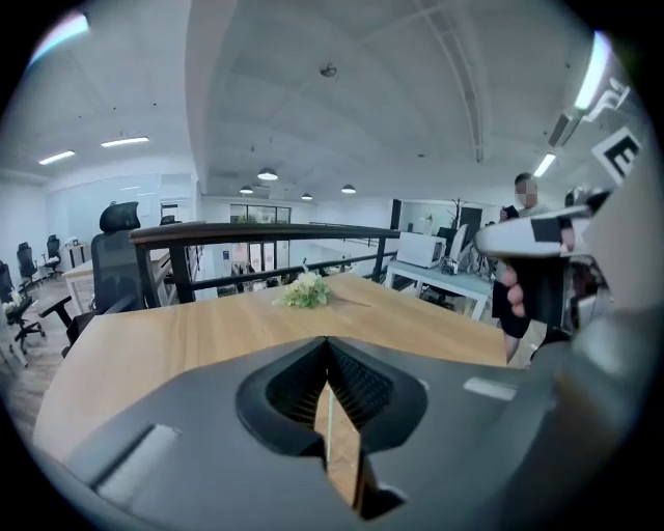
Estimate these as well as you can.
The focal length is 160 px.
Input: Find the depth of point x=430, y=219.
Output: approx. 3.7 feet
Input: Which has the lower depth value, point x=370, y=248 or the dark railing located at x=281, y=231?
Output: the dark railing located at x=281, y=231
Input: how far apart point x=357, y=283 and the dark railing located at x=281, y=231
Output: approx. 1.5 feet
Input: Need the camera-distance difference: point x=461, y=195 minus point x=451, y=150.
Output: approx. 1.9 feet
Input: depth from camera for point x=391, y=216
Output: approx. 20.3 feet
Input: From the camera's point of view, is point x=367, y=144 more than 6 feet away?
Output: yes
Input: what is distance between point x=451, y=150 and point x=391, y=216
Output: approx. 10.9 feet
